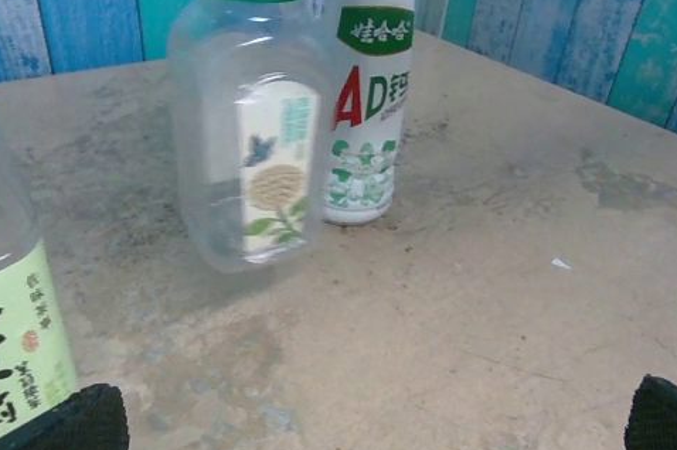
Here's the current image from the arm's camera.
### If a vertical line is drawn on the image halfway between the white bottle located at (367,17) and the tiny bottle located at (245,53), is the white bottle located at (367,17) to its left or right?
Right.

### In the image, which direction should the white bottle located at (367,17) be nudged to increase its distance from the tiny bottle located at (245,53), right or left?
Right.

